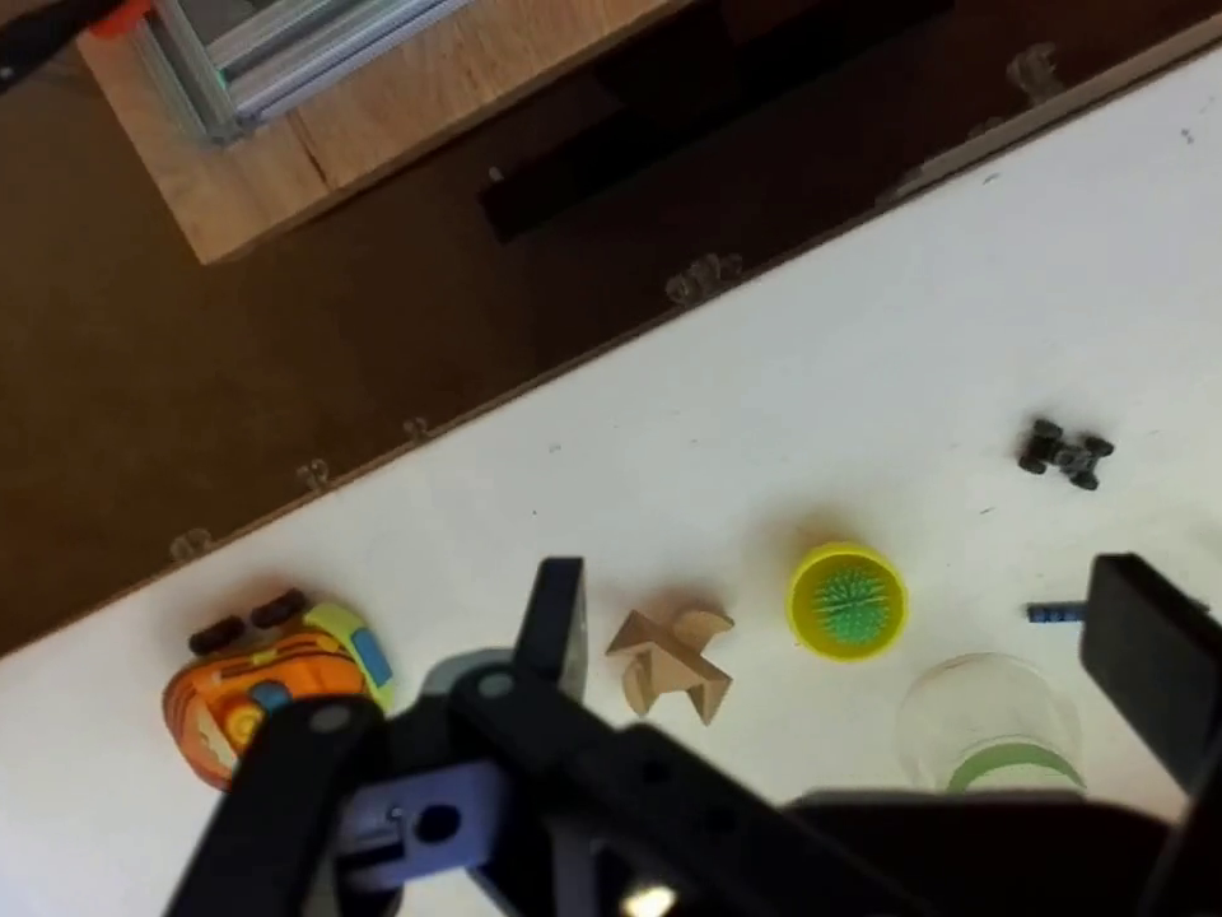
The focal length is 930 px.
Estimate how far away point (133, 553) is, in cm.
141.6
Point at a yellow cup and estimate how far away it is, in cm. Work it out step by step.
Location: (847, 603)
Endpoints: (786, 601), (906, 601)
Span in pixels = 906 - 786 = 120 px
True span ~ 5.7 cm
Distance = focal length * true span / span in pixels = 930 * 5.7 / 120 = 44.2 cm
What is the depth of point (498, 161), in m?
1.170
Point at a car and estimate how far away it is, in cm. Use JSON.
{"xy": [271, 682], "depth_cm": 46.7}
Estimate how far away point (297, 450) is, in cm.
133.3
